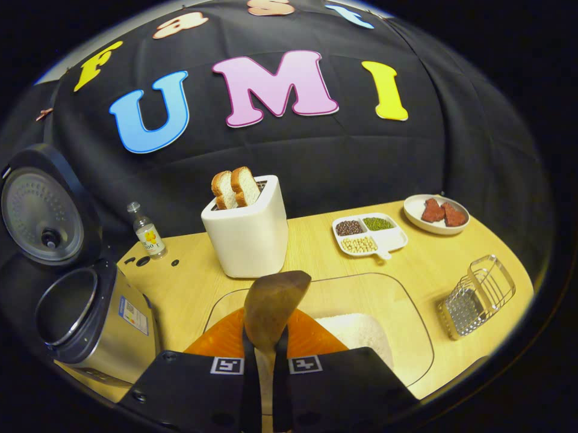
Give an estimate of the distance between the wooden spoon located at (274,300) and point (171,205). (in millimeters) approximately 646 millimeters
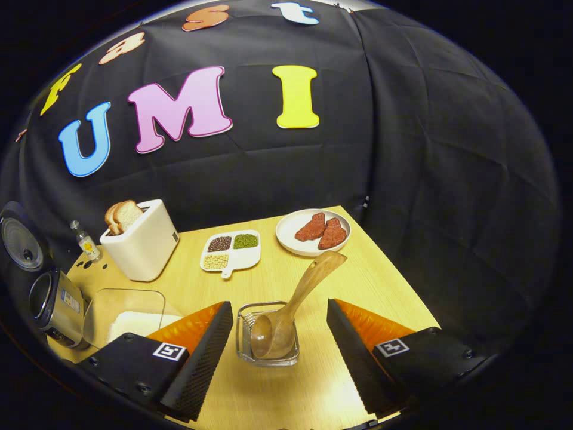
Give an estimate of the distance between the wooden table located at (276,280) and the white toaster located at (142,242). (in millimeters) approximately 337 millimeters
